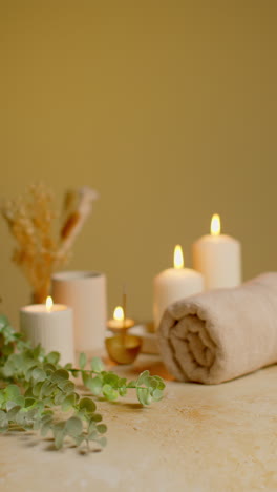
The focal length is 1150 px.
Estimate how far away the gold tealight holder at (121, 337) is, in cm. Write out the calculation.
Endpoints: (122, 307), (114, 364)
True span ~ 7.6 cm
Apparent span = sqrt((122 - 114)**2 + (364 - 307)**2) = 58 px
Distance = focal length * true span / apparent span = 1150 * 7.6 / 58 = 150.7 cm
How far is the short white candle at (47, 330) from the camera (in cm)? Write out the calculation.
Endpoints: (62, 304), (62, 365)
True span ~ 7.6 cm
Apparent span = 365 - 304 = 61 px
Distance = focal length * true span / apparent span = 1150 * 7.6 / 61 = 143.3 cm
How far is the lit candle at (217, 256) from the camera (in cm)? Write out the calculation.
Endpoints: (214, 214), (219, 289)
True span ~ 10.8 cm
Apparent span = sqrt((219 - 214)**2 + (289 - 214)**2) = 75 px
Distance = focal length * true span / apparent span = 1150 * 10.8 / 75 = 165.6 cm
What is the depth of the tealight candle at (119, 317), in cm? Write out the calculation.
Endpoints: (115, 308), (131, 328)
True span ~ 3.6 cm
Apparent span = sqrt((131 - 115)**2 + (328 - 308)**2) = 26 px
Distance = focal length * true span / apparent span = 1150 * 3.6 / 26 = 159.2 cm
